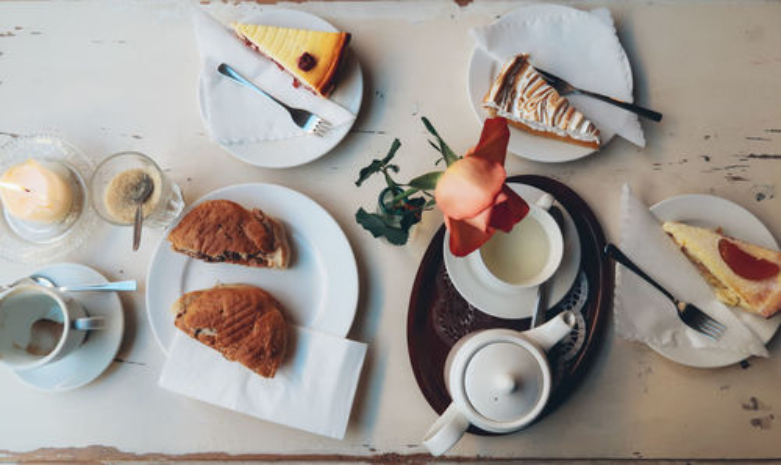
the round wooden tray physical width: 25 cm
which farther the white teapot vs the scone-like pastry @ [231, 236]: the scone-like pastry
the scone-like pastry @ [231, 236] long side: 13 cm
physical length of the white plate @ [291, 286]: 25 cm
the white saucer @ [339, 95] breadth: 19 cm
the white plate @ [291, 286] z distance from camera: 80 cm
